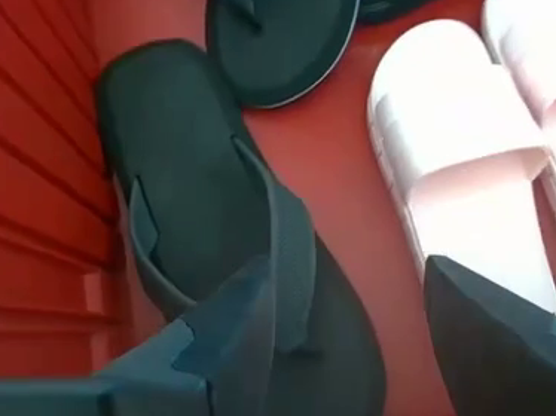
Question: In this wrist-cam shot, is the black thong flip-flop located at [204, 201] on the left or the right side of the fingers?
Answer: Left

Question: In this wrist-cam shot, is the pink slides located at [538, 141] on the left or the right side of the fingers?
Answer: Right

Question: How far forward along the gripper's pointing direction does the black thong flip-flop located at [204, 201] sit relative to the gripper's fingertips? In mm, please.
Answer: 180 mm

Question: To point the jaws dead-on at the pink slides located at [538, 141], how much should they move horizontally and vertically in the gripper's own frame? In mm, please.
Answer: 128 mm to the right / 21 mm down

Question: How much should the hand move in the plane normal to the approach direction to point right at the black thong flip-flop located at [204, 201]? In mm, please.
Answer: 77 mm to the left / 56 mm down

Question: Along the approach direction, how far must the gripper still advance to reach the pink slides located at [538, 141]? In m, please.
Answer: 0.19 m

